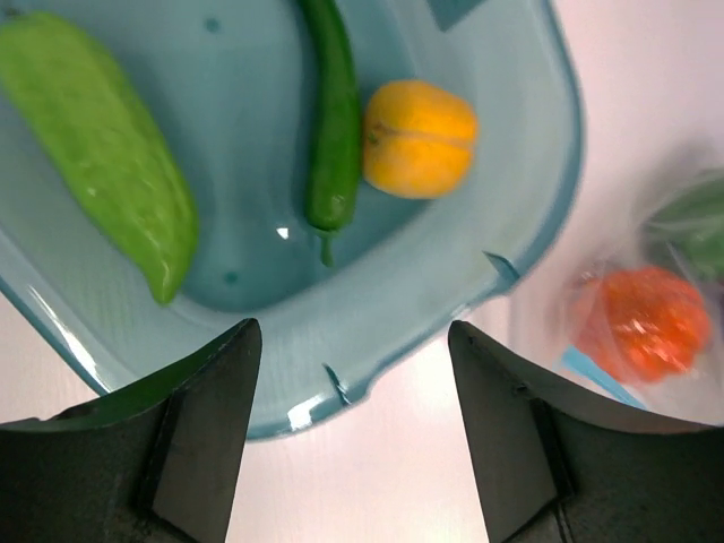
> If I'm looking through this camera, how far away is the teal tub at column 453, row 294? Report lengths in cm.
Roughly 21.2 cm.
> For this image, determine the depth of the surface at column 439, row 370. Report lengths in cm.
Roughly 30.2 cm.
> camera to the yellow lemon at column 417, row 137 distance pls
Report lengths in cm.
Roughly 21.8 cm.
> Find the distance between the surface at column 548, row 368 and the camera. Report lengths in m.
Roughly 0.333 m.
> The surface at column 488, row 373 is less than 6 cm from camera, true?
No.
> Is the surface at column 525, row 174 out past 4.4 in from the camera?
Yes.
